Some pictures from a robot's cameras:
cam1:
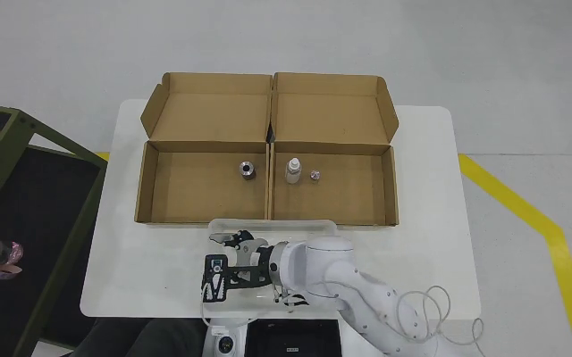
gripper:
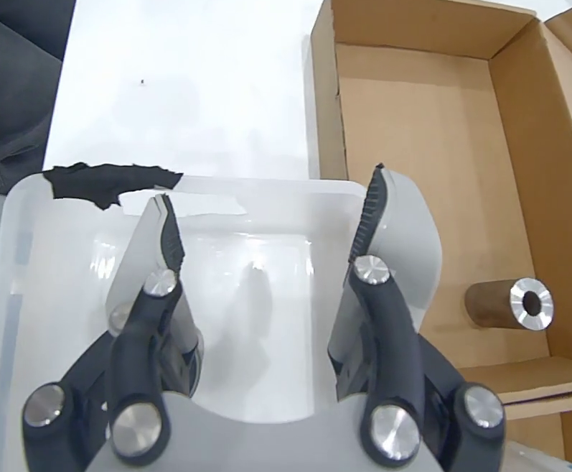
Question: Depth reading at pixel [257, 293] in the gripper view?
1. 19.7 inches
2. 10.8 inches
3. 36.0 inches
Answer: 2

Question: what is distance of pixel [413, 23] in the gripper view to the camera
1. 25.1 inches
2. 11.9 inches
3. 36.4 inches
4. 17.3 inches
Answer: 2

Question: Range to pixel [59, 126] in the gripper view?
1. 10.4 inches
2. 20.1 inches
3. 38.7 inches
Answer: 1

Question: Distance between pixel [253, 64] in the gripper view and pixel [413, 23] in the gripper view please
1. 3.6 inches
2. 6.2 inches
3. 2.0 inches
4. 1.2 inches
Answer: 2

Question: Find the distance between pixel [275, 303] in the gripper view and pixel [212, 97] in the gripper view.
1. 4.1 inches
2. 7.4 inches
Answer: 2

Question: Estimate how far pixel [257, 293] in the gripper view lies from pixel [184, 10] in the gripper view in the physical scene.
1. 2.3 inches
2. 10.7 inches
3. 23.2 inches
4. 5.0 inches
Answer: 2

